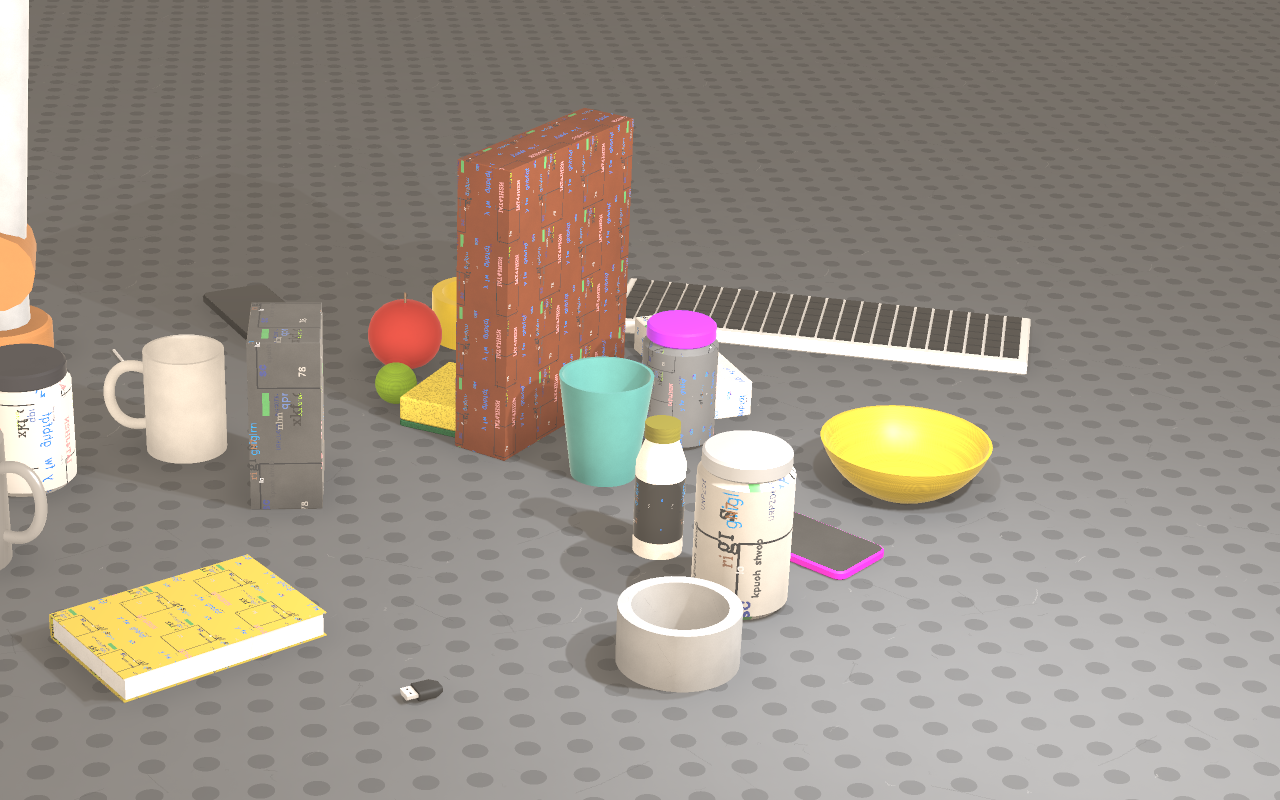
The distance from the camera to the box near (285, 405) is 2.0 m.
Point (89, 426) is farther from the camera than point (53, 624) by 0.4 m.
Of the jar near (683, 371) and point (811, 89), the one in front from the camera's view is the jar near (683, 371).
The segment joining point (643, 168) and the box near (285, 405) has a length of 1.1 m.
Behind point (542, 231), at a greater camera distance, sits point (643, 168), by 0.9 m.
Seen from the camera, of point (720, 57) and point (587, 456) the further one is point (720, 57).
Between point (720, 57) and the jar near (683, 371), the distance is 1.4 m.
